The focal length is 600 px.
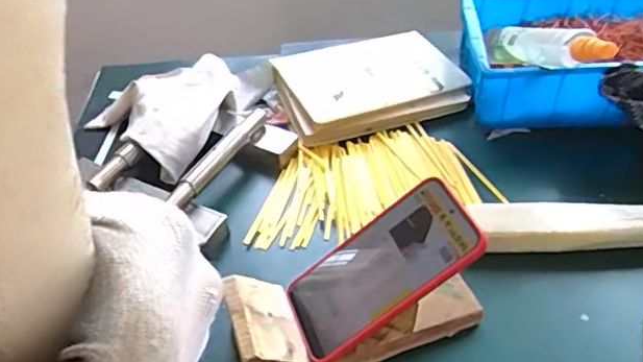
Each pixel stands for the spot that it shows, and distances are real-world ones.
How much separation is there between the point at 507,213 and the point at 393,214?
5.20 inches

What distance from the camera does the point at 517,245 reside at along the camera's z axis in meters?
0.555

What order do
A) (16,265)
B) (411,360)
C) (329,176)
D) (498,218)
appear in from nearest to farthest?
(16,265) → (411,360) → (498,218) → (329,176)

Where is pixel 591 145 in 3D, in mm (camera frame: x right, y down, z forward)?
(295, -39, 667)

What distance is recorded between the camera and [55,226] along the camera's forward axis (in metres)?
0.099

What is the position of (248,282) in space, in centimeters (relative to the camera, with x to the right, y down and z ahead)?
(-6.0, 8.3, 48.4)

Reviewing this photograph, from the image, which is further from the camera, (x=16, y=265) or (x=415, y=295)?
(x=415, y=295)

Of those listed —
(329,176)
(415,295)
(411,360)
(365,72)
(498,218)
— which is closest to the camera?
(415,295)

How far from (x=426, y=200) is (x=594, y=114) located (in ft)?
1.012

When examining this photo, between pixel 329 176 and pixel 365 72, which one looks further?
pixel 365 72

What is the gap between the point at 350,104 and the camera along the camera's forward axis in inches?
27.15

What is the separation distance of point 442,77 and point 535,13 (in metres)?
0.162

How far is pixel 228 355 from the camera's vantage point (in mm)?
491

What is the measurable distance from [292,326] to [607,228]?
0.989 feet

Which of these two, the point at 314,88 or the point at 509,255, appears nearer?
the point at 509,255

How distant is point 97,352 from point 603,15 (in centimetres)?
80.1

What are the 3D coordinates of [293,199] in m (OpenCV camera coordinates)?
(-0.029, 0.019, 0.619)

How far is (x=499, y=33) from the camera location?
2.295 feet

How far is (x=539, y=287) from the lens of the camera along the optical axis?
1.781 ft

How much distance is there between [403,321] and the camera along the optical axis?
1.540 feet

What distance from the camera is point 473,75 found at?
0.719 metres

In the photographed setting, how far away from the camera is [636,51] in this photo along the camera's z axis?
27.07 inches

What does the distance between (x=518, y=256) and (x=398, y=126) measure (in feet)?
0.682
